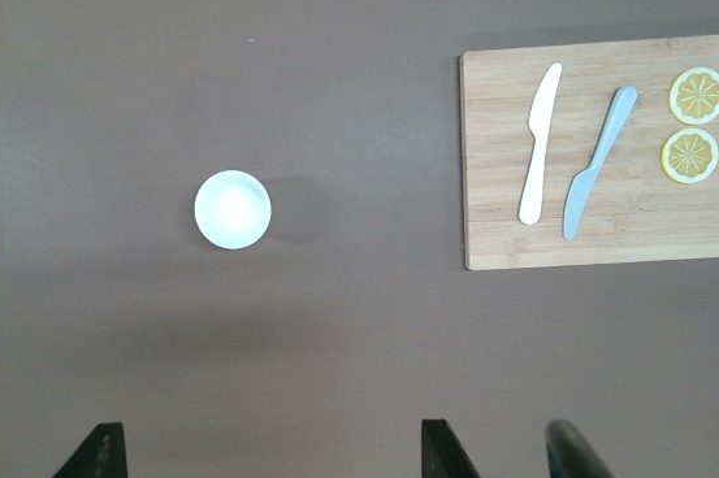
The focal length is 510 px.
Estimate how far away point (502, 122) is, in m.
0.546
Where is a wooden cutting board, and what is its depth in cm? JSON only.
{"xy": [642, 216], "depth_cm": 55.4}
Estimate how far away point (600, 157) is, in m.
0.547
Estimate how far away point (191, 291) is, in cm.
58.9
